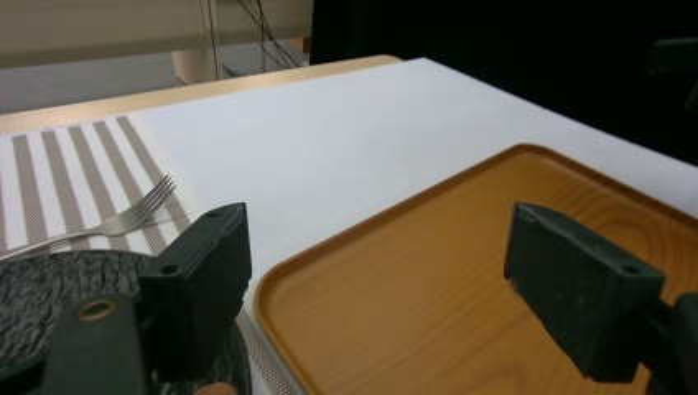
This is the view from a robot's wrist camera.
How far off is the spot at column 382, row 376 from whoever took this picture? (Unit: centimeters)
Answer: 20.6
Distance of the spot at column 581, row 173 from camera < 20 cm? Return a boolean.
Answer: False
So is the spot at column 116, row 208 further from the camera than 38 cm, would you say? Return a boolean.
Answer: False
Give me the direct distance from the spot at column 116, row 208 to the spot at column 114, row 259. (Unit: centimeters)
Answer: 8.7
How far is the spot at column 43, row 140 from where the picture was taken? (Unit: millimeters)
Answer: 359
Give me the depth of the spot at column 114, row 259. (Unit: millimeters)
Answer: 226
